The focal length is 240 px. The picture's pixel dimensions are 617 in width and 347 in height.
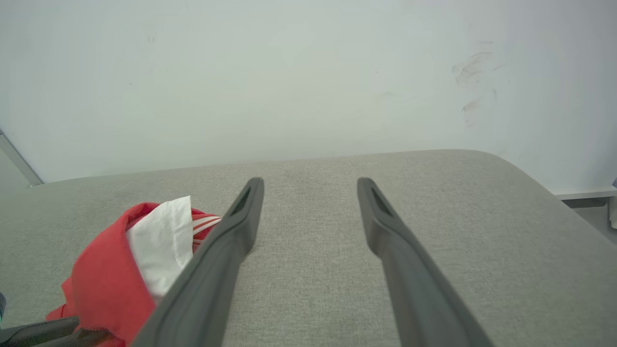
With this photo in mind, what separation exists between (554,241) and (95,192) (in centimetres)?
72.1

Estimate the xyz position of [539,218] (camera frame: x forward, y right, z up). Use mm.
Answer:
(281, 293, -60)

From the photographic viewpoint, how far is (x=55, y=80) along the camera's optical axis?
1.963ft

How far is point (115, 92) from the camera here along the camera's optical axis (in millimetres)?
608

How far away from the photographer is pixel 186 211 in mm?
211

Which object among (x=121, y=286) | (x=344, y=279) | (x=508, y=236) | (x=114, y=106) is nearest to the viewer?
(x=121, y=286)

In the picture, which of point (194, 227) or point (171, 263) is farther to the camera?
point (194, 227)

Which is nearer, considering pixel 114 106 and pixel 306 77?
pixel 306 77

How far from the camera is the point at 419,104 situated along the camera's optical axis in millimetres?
582

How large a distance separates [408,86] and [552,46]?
1.086 feet

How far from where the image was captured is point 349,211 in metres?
0.32

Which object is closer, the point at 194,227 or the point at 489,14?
the point at 194,227

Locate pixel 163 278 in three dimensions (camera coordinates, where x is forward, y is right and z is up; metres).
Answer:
(0.185, -0.116, -0.087)

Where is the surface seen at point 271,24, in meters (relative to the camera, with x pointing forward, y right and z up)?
(0.511, -0.079, 0.322)

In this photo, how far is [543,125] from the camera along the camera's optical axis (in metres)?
0.59

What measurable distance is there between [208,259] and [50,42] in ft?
2.82

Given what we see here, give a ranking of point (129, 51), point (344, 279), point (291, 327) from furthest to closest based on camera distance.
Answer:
point (129, 51) > point (344, 279) > point (291, 327)

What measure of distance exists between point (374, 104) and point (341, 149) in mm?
147

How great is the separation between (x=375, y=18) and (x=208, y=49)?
38.2 centimetres

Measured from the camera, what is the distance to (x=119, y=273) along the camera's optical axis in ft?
0.56

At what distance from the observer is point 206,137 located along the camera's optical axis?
660mm

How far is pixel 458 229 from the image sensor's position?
27.6 cm

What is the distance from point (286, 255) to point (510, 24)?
66.0 centimetres
